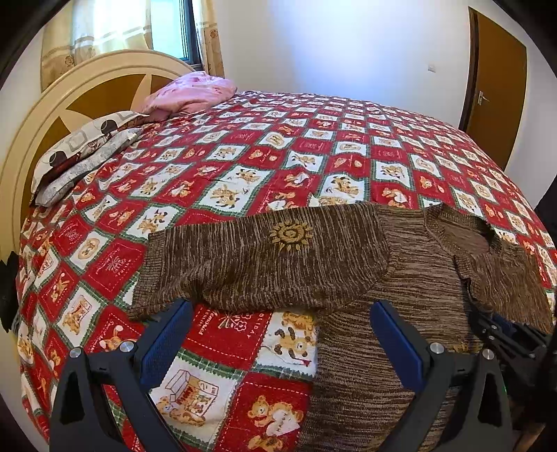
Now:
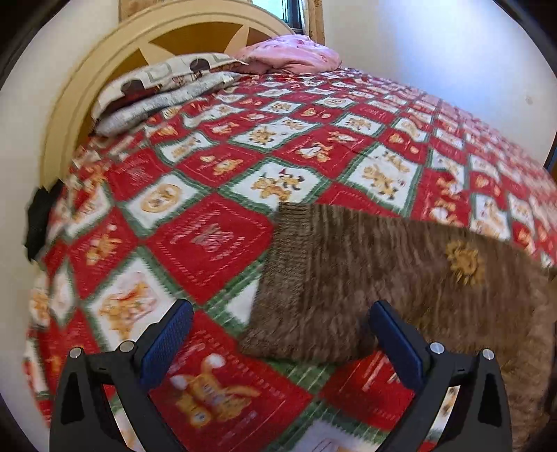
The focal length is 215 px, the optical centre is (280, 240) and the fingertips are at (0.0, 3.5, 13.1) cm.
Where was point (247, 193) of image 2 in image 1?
[135, 233]
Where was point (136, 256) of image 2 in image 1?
[79, 286]
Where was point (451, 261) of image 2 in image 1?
[273, 237]
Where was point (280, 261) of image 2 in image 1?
[147, 267]
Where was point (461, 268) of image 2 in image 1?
[283, 240]
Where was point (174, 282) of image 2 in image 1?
[98, 293]
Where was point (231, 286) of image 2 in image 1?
[124, 287]
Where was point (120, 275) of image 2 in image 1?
[72, 299]
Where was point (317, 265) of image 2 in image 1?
[168, 265]
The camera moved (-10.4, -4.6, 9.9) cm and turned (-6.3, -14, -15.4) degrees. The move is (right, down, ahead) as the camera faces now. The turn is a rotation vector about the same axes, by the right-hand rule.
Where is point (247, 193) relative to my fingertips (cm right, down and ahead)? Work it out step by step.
Same point in image 1: (135, 233)
Lens distortion: too large to triangulate
Depth ≈ 21.7 cm
Right of the camera = (x - centre x) · depth / focal length = (247 - 280) · 21.7 / 215 = -3.3 cm
Down from the camera = (y - centre y) · depth / focal length = (193 - 240) · 21.7 / 215 = -4.7 cm
Offset = (right, down, depth) - fingertips = (-3.3, -4.7, 21.7) - (0.0, 3.5, 13.1) = (-3.3, -8.2, 8.6) cm
Is that point where the fingertips would close? no
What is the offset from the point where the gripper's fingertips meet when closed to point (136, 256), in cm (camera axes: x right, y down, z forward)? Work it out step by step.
Same point in image 1: (79, 286)
Lens distortion: too large to triangulate
Depth ≈ 16.7 cm
Right of the camera ≈ -13.3 cm
Down from the camera ≈ 1.5 cm
Offset = (right, down, depth) - fingertips = (-13.3, 1.5, 16.7) - (0.0, 3.5, 13.1) = (-13.3, -2.0, 3.6) cm
Is that point where the fingertips would close? no
